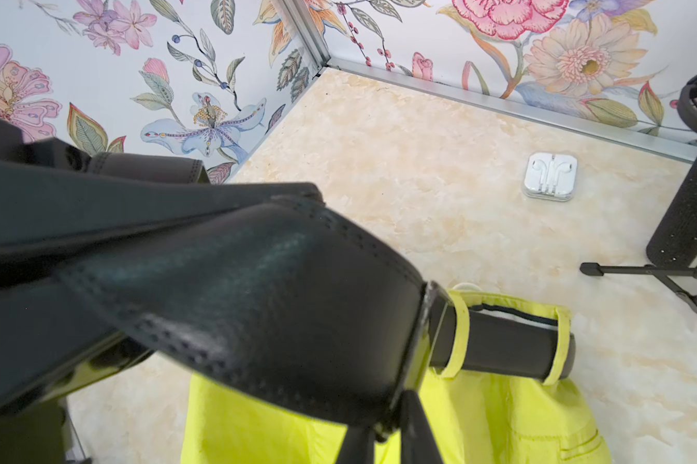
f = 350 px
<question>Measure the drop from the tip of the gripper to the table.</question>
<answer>305mm</answer>
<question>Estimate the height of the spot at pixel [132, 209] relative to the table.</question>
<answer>368mm</answer>
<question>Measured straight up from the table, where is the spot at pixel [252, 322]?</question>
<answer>357mm</answer>
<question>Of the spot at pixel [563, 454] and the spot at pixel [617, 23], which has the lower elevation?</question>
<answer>The spot at pixel [563, 454]</answer>
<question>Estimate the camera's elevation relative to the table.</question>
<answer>408mm</answer>
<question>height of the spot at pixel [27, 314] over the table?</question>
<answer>371mm</answer>
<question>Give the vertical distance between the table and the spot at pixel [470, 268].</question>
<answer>0mm</answer>
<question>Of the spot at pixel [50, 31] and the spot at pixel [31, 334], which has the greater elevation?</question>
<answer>The spot at pixel [31, 334]</answer>
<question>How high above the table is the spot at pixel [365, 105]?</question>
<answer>0mm</answer>
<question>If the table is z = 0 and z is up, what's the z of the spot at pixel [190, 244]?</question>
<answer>364mm</answer>
